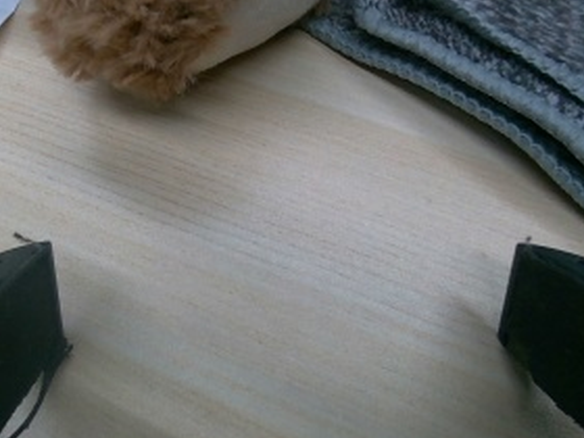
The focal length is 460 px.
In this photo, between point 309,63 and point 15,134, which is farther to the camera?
point 309,63

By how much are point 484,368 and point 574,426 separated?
0.063 ft

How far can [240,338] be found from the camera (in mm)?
99

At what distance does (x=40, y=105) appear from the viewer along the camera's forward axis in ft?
0.399

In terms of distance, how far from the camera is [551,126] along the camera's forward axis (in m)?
0.122

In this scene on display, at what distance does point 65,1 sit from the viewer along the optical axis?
92 millimetres

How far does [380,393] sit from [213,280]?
4.3cm

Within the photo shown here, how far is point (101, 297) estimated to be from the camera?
0.099 meters

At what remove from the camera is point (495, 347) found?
105 millimetres

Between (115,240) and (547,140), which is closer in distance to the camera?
(115,240)

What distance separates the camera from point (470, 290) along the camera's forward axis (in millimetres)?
110

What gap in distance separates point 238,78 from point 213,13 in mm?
38

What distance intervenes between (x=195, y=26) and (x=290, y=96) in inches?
1.70

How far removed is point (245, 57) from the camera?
0.447 feet

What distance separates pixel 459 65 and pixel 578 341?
7.9 centimetres

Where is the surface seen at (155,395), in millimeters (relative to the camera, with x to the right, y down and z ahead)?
(-29, 37, 91)

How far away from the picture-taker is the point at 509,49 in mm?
124

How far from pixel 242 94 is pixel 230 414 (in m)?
0.085

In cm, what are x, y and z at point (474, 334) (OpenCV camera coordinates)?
(4.0, 2.6, 10.5)

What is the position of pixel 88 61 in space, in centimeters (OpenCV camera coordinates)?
(-4.6, -3.6, 9.8)

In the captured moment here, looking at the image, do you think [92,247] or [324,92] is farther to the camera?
[324,92]
